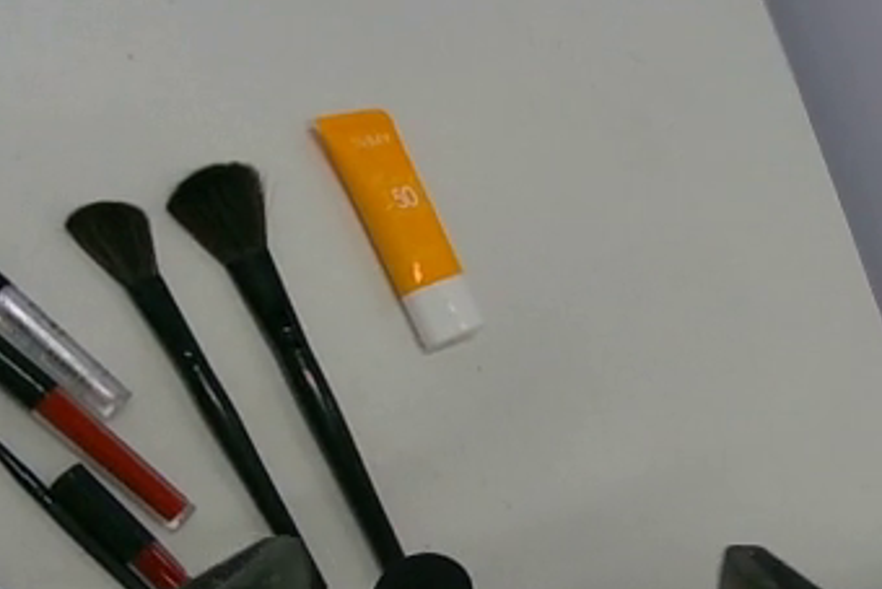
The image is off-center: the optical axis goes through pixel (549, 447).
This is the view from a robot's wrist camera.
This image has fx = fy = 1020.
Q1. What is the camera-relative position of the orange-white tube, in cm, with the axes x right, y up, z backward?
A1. (-8.6, 14.1, -46.4)

